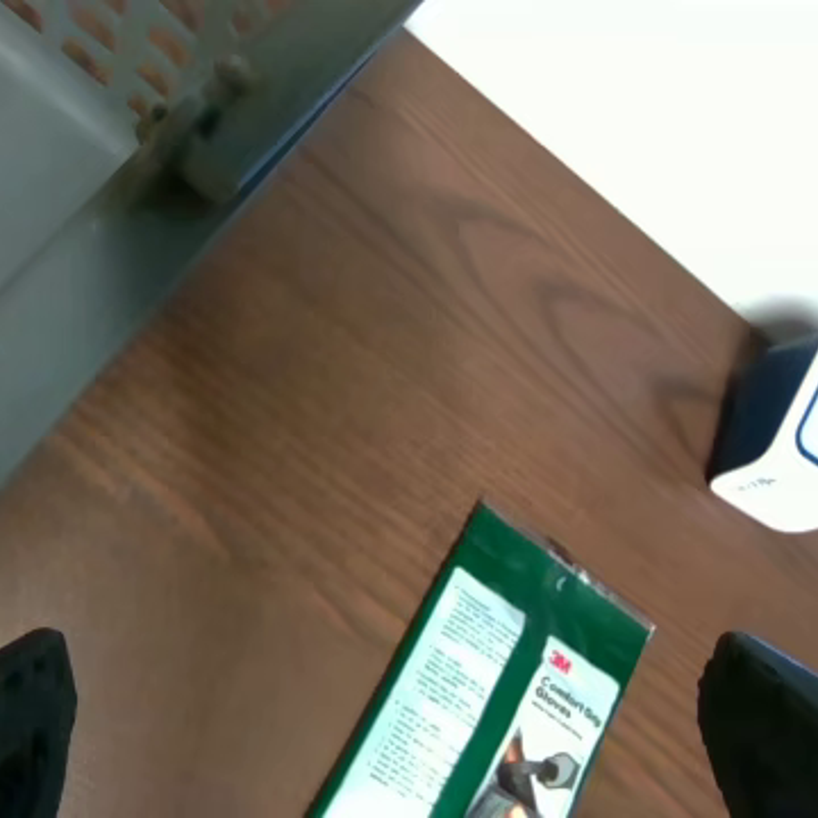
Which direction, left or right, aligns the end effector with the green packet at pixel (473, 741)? Right
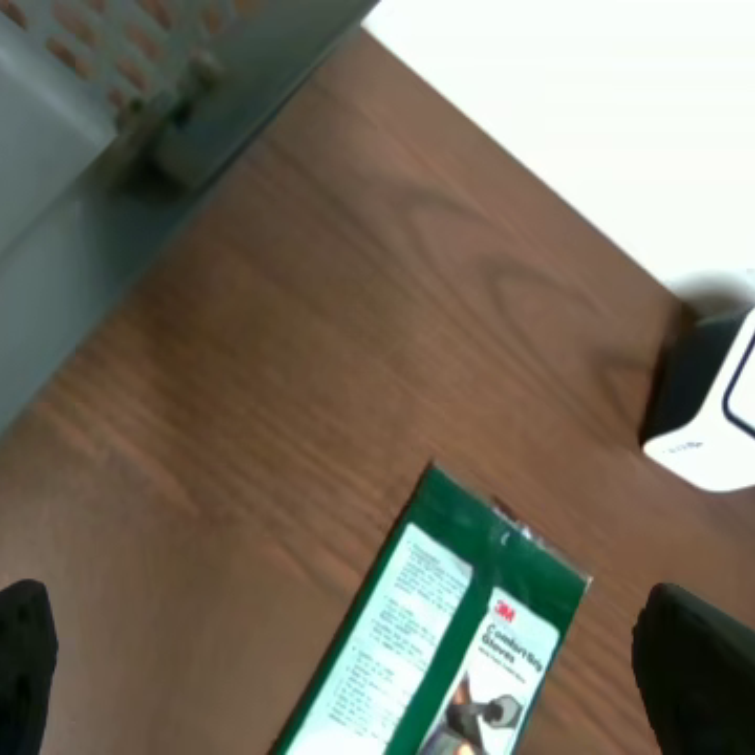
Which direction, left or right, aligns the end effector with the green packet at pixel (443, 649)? Right
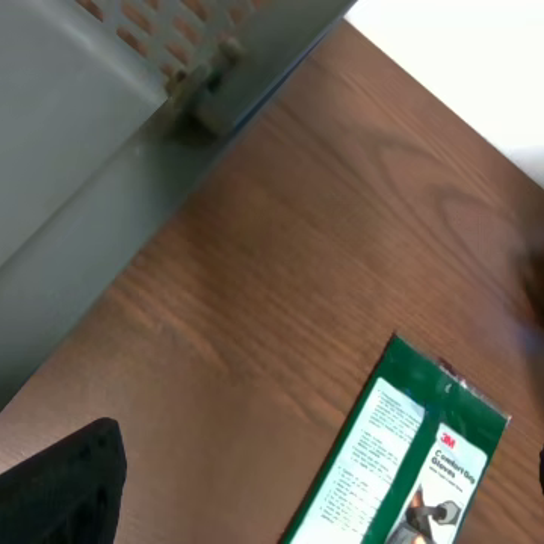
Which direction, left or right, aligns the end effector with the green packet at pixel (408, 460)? Right
